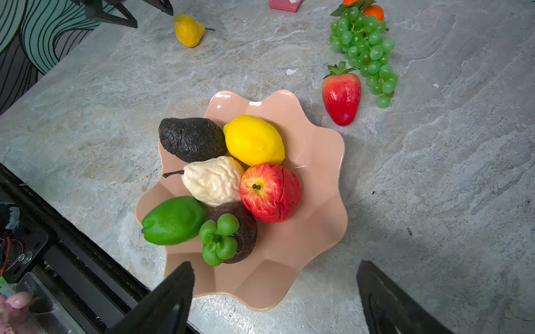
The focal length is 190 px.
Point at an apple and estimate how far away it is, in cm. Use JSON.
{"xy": [270, 192], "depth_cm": 20.1}
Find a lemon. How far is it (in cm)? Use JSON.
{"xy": [254, 140], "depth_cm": 23.2}
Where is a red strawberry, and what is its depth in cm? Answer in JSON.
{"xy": [341, 98], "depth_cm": 28.0}
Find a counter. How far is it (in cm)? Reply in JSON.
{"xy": [434, 173], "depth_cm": 26.1}
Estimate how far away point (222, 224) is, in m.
0.19
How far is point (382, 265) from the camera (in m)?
0.23
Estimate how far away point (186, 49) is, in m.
0.42
